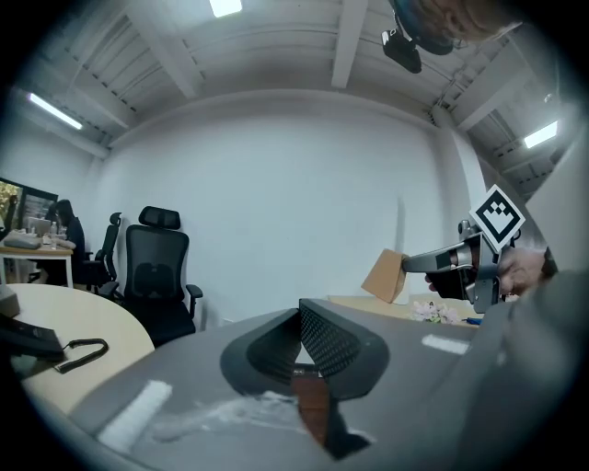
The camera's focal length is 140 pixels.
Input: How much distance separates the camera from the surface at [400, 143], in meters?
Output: 1.041 m.
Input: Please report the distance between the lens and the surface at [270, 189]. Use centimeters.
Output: 102.7 cm.
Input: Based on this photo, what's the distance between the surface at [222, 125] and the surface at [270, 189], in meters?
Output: 0.927 m.
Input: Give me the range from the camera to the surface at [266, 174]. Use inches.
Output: 40.9 in.
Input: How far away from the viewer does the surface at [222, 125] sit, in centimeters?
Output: 110.0 cm.
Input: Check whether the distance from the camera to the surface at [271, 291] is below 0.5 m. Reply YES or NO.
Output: NO.
